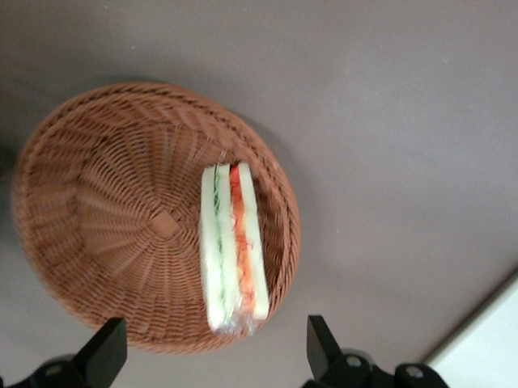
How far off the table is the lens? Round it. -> 33 cm.
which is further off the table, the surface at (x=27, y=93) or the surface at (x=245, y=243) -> The surface at (x=245, y=243).
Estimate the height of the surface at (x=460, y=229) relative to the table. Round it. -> 0 cm.
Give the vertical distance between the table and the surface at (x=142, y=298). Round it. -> 2 cm.
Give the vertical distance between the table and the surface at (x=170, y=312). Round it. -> 3 cm.
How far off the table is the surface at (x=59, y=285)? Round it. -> 5 cm.
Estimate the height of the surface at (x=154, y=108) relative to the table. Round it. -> 3 cm.
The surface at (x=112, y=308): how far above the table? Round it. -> 4 cm.
